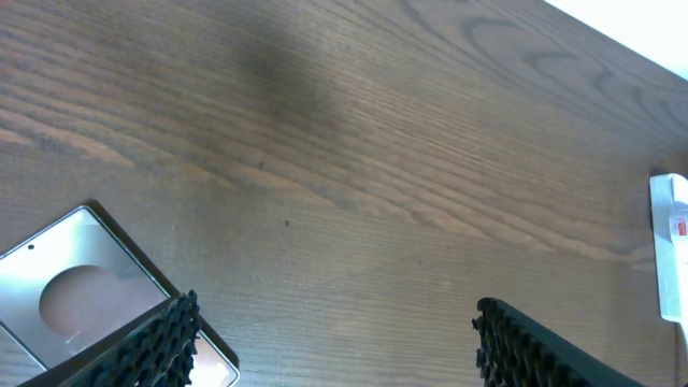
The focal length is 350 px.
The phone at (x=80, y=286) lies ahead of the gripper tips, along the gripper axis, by 4 inches.
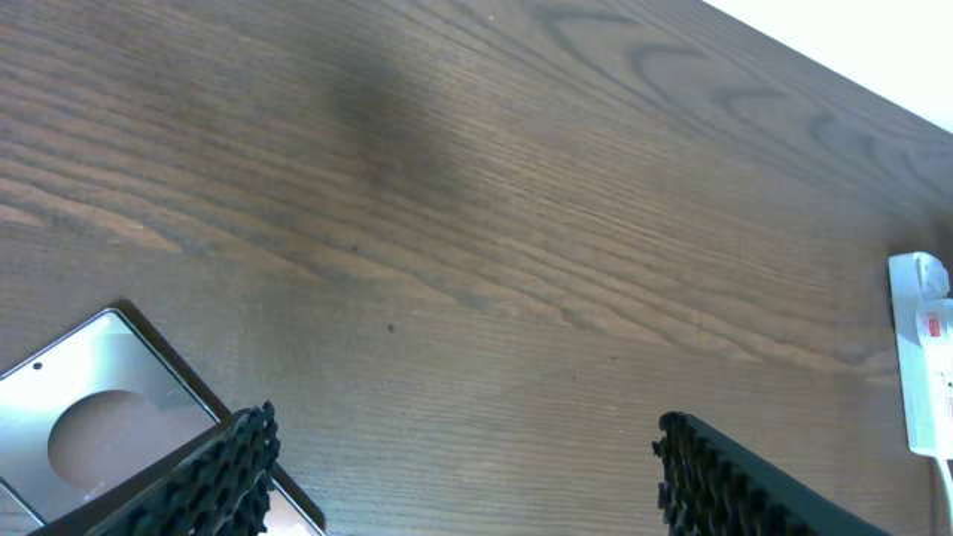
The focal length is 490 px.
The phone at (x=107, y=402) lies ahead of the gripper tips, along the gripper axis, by 4 inches.
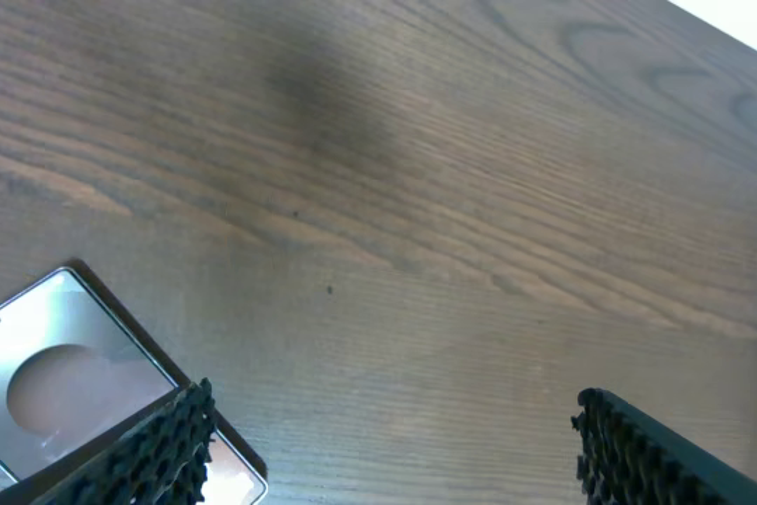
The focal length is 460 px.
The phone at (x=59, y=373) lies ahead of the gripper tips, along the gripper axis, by 4 inches.
